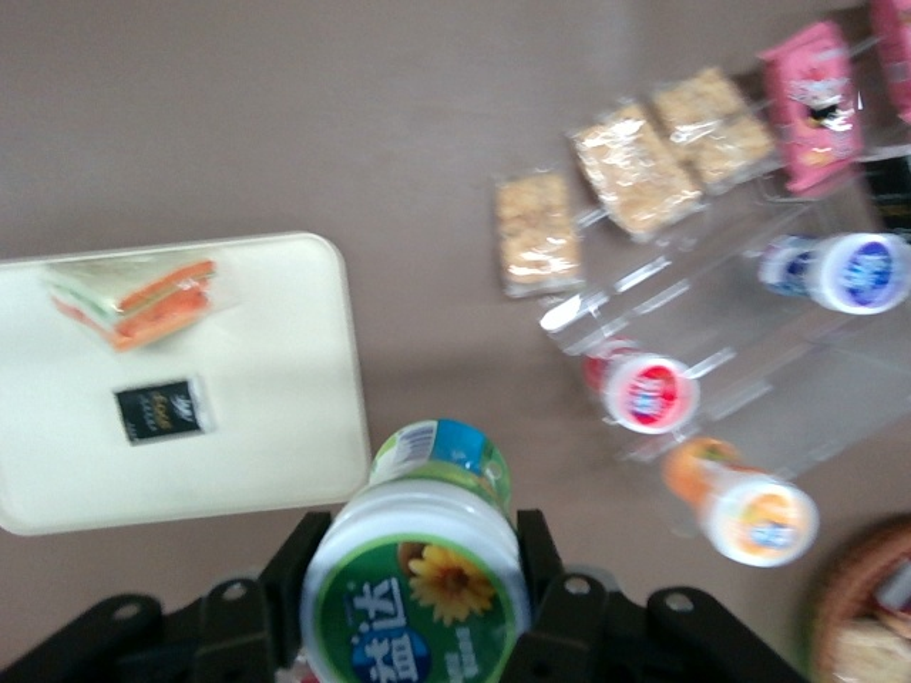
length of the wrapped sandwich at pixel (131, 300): 147 millimetres
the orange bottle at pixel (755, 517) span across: 54 millimetres
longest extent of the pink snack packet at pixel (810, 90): 122 millimetres
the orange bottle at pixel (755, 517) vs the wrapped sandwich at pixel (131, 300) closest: the orange bottle
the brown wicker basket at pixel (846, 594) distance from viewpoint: 543 millimetres
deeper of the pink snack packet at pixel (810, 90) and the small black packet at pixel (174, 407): the small black packet
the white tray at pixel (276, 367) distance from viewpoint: 532 millimetres
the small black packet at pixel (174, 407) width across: 52 millimetres
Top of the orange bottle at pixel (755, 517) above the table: 234 millimetres
